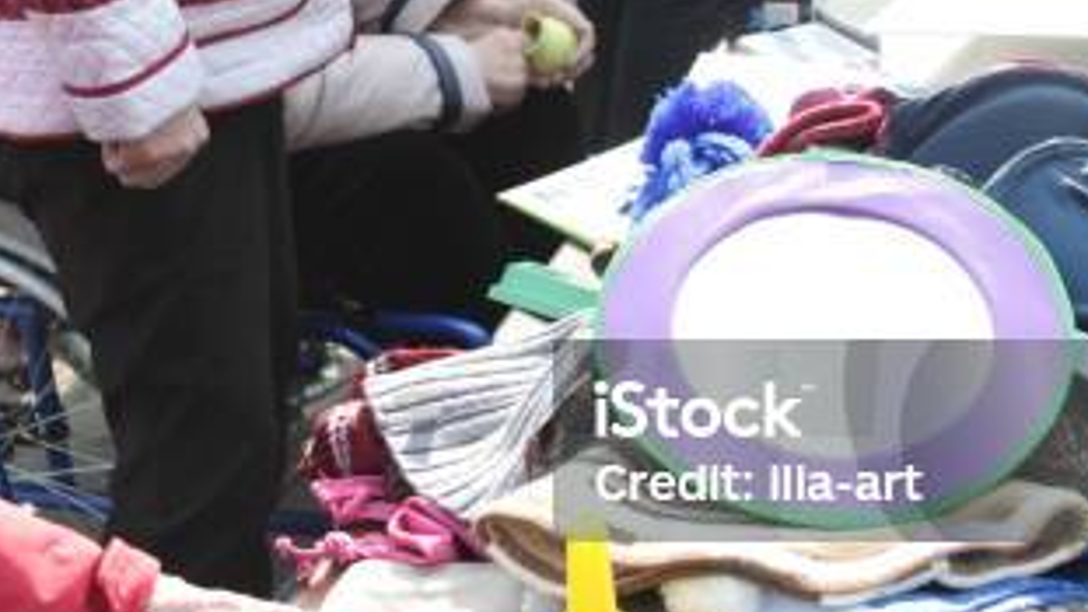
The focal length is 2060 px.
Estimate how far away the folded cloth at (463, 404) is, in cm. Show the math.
Edges: (364, 399), (592, 335)
Real size ≈ 17.7 cm
Size in the image = √((592 - 364)² + (399 - 335)²) = 237 px
Distance = focal length · real size / size in the image = 2060 · 17.7 / 237 = 153.8 cm
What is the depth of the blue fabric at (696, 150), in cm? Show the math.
Edges: (623, 208), (772, 122)
Real size ≈ 15.3 cm
Size in the image = √((772 - 623)² + (208 - 122)²) = 172 px
Distance = focal length · real size / size in the image = 2060 · 15.3 / 172 = 183.2 cm
